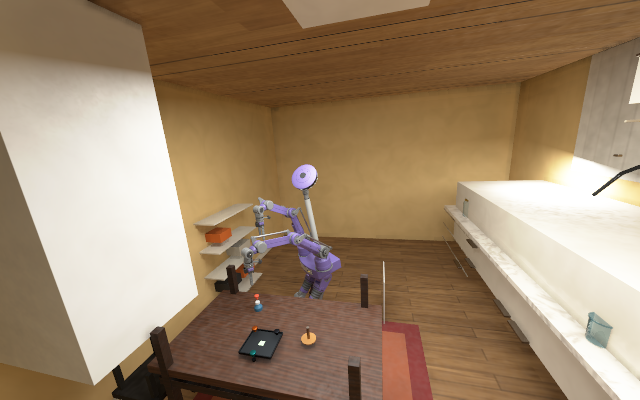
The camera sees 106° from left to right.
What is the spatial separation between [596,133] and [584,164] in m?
0.310

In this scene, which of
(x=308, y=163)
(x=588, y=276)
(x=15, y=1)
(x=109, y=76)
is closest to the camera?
(x=15, y=1)

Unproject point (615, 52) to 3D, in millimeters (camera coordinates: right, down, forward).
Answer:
(2591, -1294, 2127)

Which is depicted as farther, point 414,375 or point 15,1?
point 414,375

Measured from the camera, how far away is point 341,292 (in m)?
3.203

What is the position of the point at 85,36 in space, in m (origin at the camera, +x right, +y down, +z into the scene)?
(-1.004, -0.700, 1.038)

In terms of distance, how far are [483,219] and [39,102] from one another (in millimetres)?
3273

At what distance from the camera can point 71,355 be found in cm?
104.7

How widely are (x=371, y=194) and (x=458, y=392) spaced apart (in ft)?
10.377

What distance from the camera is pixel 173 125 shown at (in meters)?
2.469

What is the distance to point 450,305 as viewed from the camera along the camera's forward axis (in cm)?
283.3

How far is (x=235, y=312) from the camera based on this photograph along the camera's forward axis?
1.766m

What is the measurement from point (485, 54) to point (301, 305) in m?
2.675

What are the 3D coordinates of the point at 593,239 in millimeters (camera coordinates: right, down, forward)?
(1677, 242, 1488)

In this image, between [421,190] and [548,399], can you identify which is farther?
[421,190]

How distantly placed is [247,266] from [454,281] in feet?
9.467

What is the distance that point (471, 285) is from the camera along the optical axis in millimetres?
3171

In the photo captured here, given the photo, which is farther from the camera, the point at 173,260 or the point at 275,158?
the point at 275,158

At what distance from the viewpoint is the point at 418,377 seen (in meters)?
2.006

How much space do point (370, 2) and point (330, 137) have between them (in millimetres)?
3402

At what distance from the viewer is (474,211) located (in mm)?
2804

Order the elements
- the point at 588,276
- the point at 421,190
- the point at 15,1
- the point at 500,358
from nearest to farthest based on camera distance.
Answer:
the point at 15,1
the point at 588,276
the point at 500,358
the point at 421,190

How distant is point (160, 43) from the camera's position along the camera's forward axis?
59.70 inches
